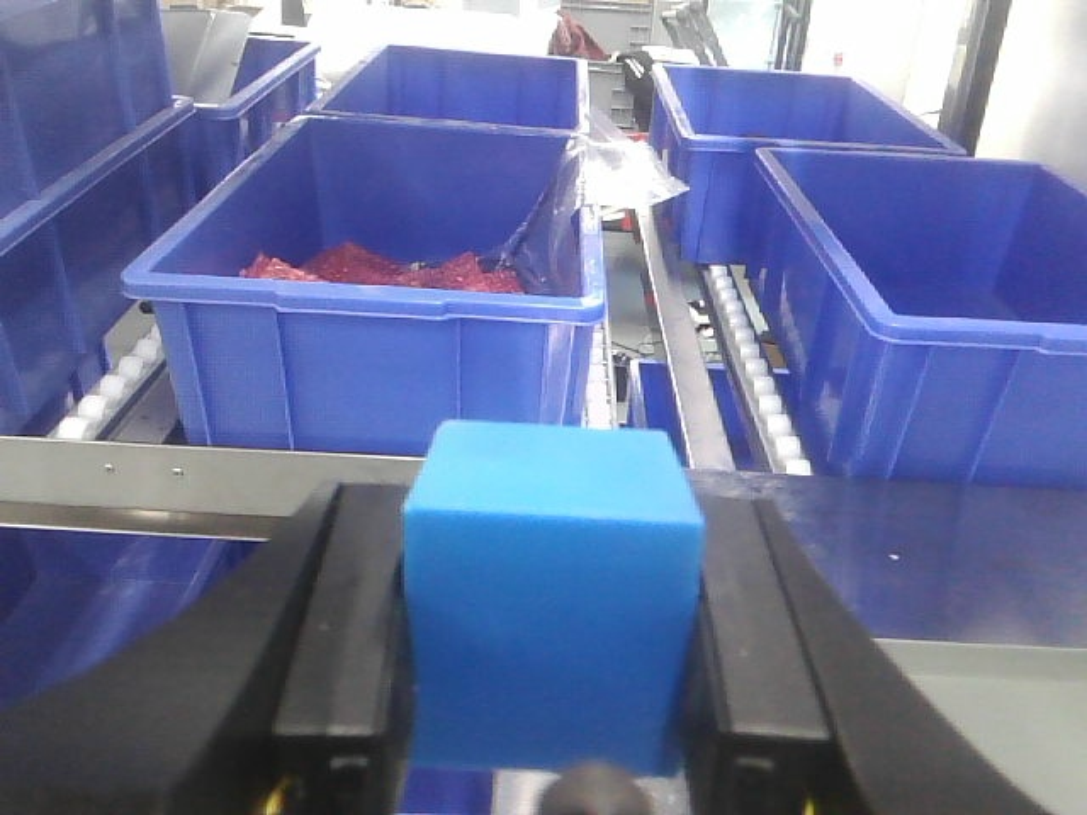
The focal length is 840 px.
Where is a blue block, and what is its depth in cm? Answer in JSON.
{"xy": [552, 539], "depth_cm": 9.1}
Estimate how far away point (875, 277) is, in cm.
105.2
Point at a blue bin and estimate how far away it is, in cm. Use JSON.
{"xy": [299, 365], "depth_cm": 64.5}
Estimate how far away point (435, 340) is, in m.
0.626
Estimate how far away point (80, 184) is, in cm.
76.2
